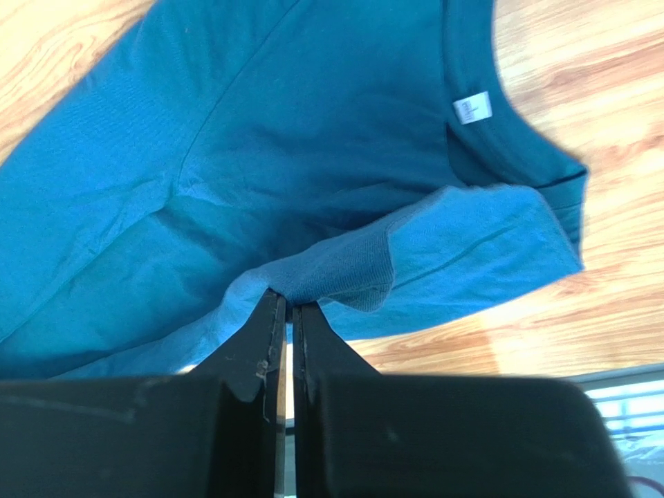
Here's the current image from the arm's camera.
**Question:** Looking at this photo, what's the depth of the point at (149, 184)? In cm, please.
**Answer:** ~30.2 centimeters

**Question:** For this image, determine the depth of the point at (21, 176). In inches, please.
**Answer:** ~12.1 inches

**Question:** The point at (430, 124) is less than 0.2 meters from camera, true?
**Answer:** nope

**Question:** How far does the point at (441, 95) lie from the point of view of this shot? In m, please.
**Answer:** ~0.260 meters

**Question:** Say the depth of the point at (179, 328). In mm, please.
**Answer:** ~394 millimeters

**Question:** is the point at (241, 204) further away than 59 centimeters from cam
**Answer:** nope

